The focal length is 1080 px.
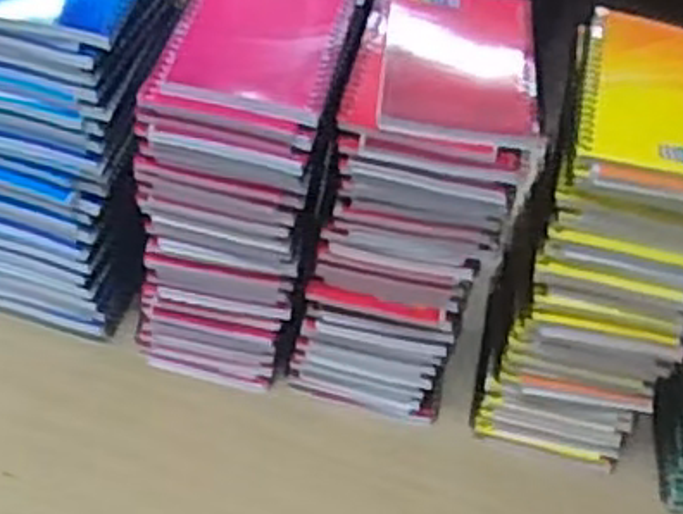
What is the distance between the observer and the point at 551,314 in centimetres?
63.1

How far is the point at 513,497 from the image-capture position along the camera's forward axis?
679 mm

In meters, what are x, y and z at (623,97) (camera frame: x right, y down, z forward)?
(0.148, -0.084, 0.581)

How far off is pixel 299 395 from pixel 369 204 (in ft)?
0.599

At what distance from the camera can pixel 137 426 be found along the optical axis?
679mm

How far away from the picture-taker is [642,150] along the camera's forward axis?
549 mm

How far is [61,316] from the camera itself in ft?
2.330

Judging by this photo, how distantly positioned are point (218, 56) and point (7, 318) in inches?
10.73

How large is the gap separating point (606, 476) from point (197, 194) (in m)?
0.323

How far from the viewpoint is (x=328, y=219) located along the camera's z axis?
1.979ft

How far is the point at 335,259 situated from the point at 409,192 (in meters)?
0.073

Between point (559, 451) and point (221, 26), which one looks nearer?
point (221, 26)

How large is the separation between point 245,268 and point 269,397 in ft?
0.387

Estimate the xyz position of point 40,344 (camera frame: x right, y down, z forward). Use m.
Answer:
(-0.203, 0.058, 0.715)

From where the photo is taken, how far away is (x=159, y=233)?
2.053 ft

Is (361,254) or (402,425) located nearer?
(361,254)

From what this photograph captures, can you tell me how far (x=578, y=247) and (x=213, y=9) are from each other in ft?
0.781

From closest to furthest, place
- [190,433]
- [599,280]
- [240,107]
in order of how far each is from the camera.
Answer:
[240,107], [599,280], [190,433]

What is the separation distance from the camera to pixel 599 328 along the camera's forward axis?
2.072ft

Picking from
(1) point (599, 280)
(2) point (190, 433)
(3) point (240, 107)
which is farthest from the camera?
(2) point (190, 433)

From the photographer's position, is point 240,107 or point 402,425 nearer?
point 240,107

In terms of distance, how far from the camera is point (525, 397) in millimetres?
677

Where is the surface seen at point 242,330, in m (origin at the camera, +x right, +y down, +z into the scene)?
(-0.063, 0.047, 0.685)
